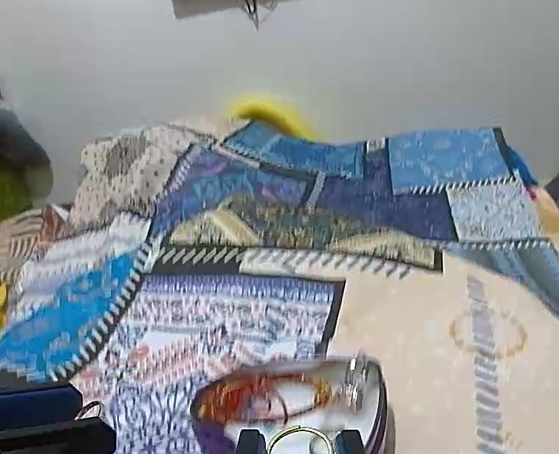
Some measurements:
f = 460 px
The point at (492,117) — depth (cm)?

138 cm

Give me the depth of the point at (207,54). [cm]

147 cm

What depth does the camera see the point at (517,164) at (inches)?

26 in

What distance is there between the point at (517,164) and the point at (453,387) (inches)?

22 in

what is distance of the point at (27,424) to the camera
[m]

0.14 m

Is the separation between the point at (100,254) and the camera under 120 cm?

yes

